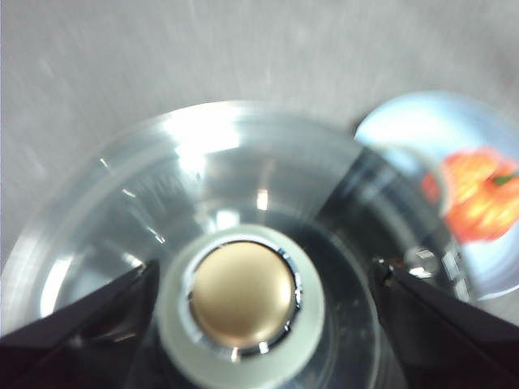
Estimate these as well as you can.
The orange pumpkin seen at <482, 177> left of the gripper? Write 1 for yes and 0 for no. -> 0
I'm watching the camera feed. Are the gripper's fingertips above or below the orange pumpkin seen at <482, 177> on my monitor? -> below
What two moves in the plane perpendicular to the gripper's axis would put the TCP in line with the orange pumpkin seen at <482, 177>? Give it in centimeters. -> right by 18.5 centimeters, then down by 2.5 centimeters
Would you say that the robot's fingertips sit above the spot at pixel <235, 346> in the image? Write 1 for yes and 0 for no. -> 1
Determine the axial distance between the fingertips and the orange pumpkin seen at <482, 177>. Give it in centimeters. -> 18.7 centimeters
